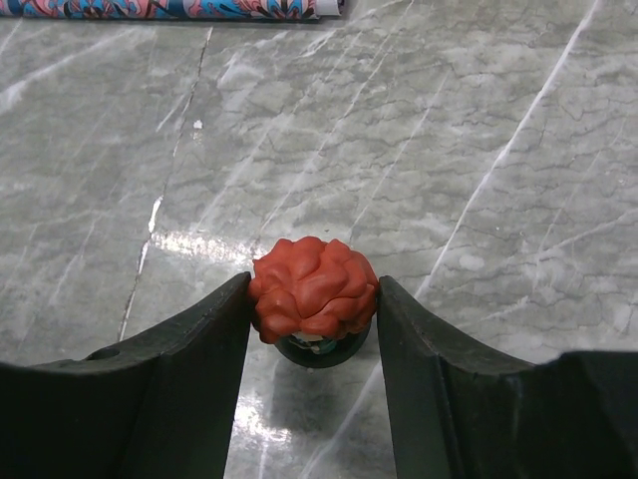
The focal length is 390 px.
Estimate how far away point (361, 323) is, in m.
0.097
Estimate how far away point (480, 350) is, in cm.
7.5
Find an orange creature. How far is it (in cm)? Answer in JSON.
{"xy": [313, 288], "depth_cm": 11.9}
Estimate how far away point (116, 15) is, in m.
0.223
